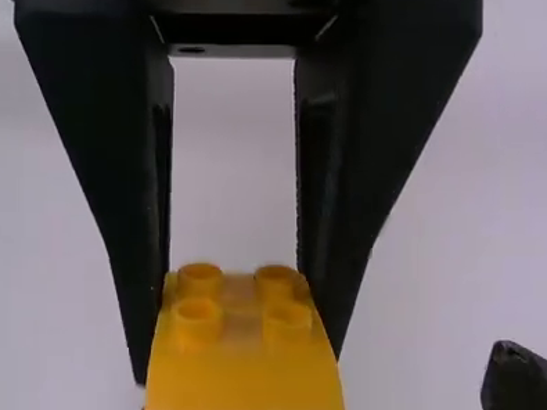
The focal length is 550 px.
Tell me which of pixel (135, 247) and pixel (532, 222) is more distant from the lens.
pixel (532, 222)
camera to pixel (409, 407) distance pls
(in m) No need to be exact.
0.29 m
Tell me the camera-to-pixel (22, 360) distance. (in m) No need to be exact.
0.28 m
